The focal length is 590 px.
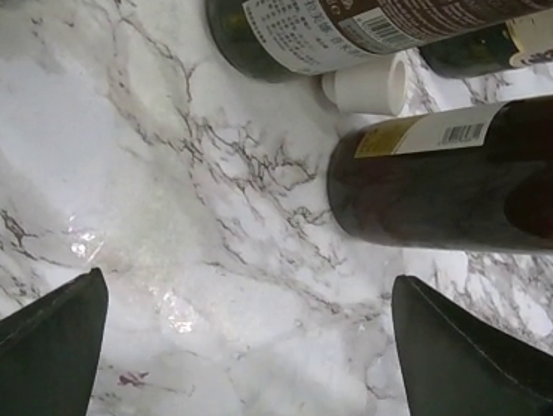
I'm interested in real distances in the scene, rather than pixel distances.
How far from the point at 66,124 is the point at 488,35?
25.6cm

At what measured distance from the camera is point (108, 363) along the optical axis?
0.864 ft

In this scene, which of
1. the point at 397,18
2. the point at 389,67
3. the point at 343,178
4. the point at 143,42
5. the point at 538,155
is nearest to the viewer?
the point at 397,18

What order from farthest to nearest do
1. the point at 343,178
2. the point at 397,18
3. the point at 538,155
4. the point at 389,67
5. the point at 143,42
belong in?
the point at 343,178, the point at 389,67, the point at 143,42, the point at 538,155, the point at 397,18

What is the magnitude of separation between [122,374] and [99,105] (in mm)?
124

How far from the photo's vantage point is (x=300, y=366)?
0.334 m

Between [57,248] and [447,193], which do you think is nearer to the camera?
[57,248]

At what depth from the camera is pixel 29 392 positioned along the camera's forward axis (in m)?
0.101

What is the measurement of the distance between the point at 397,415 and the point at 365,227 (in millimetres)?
139

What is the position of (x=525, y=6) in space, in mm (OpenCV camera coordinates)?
(84, -68, 197)

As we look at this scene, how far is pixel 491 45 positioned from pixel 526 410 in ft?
1.095

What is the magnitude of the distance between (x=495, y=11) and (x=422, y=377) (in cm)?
13.9

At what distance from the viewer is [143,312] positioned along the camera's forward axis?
0.275 m

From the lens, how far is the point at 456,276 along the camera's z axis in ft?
1.398

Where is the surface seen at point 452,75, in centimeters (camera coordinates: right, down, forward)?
(12.3, -9.3, 41.1)

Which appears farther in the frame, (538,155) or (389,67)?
(389,67)

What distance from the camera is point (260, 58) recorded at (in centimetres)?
28.3

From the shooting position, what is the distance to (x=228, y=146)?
12.01 inches

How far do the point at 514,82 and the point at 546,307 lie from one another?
0.196 m

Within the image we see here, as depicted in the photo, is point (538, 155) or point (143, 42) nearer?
point (538, 155)

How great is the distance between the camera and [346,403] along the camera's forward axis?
35.6 centimetres

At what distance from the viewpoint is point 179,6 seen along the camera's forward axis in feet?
0.946

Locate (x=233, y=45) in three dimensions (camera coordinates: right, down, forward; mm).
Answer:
(-21, -80, 288)
